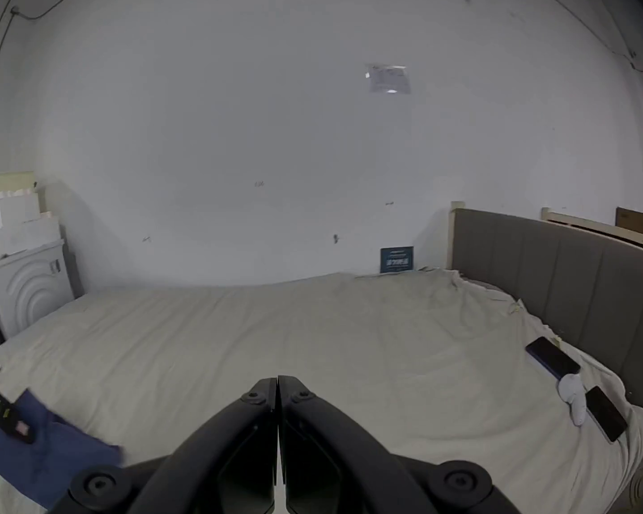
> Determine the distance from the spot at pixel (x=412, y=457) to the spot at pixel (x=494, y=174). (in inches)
56.6 in
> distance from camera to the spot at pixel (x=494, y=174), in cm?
119.3 cm
